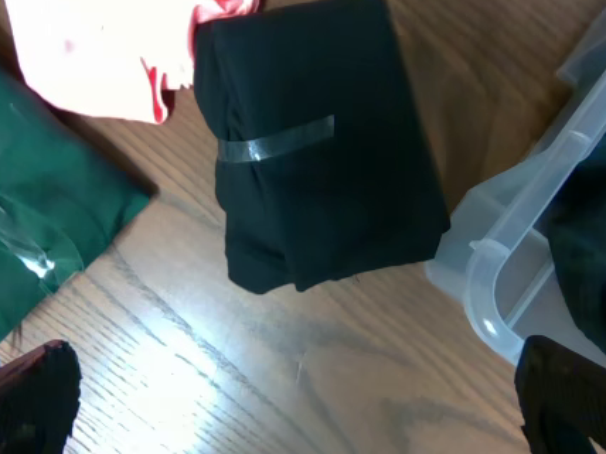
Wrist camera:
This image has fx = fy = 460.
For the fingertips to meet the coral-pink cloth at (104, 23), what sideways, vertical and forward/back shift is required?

left 0.117m, up 0.045m, forward 0.239m

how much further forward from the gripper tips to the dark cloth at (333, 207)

~0.168m

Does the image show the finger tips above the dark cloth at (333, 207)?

no

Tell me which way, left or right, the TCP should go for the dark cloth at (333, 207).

right

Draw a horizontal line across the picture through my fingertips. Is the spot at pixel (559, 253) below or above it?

above

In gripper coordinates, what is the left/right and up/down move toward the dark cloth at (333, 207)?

right 0.027m, down 0.049m

